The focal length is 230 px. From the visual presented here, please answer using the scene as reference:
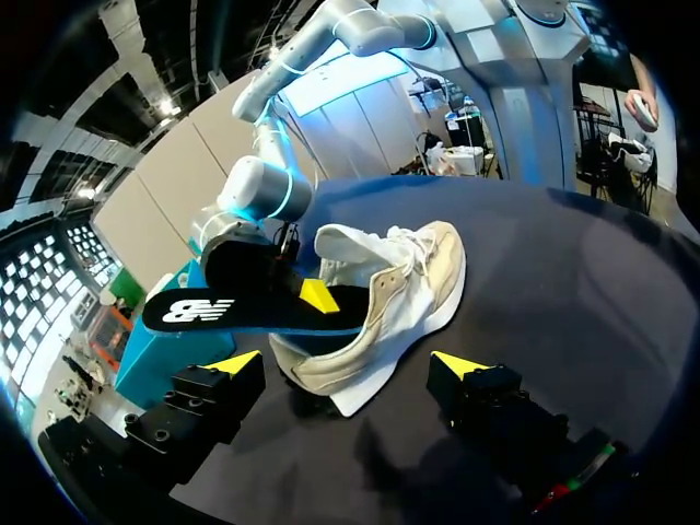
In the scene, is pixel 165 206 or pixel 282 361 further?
pixel 165 206

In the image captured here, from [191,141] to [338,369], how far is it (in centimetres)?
238.9

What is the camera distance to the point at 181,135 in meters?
1.49

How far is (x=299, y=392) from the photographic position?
27.2 centimetres

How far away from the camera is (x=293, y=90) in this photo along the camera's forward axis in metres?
1.54

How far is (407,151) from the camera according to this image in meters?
2.64

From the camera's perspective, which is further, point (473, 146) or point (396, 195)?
point (473, 146)

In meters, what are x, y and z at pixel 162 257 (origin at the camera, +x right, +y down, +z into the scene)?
(-1.979, -0.114, 1.889)

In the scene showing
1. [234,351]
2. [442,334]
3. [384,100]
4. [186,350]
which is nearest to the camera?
[442,334]

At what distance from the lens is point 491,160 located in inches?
78.35

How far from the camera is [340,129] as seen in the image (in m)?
2.10

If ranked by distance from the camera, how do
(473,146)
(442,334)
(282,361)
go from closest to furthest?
1. (282,361)
2. (442,334)
3. (473,146)

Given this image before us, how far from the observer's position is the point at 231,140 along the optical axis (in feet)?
5.68

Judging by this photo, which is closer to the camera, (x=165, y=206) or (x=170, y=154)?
(x=170, y=154)

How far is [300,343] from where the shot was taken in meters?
0.21

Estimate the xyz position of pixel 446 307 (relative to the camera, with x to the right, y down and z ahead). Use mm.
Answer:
(112, 45, 242)

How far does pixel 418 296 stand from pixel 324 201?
0.65m

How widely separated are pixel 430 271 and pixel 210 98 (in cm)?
241.2

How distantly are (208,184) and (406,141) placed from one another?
7.727 feet

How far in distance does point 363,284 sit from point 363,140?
8.175ft

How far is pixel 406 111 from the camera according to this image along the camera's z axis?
7.868 ft

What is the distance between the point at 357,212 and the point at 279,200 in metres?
0.29

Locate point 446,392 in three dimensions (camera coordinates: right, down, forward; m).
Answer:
(0.042, 0.053, 0.082)
